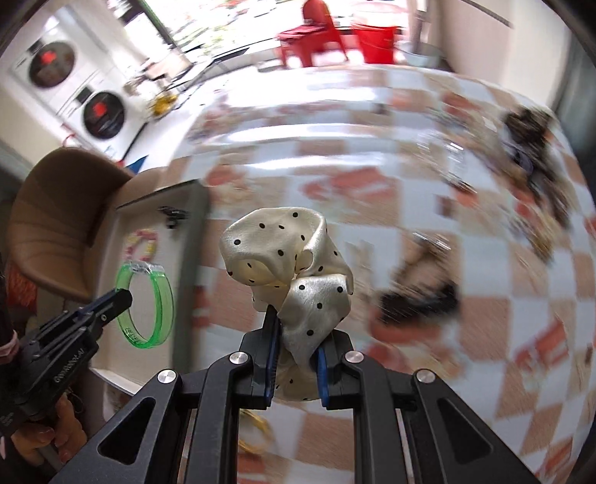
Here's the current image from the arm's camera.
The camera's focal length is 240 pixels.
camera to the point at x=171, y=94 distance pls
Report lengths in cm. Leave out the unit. 175.6
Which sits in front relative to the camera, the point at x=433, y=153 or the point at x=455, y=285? point at x=455, y=285
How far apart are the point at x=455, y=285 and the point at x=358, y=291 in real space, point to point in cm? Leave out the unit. 9.9
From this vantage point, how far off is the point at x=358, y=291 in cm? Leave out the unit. 21.4
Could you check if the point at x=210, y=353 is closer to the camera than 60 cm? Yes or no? Yes.
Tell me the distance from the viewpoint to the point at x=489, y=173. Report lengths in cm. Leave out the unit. 21.7
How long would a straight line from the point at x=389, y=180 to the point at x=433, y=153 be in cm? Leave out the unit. 7.7
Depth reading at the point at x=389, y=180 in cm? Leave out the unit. 25.0
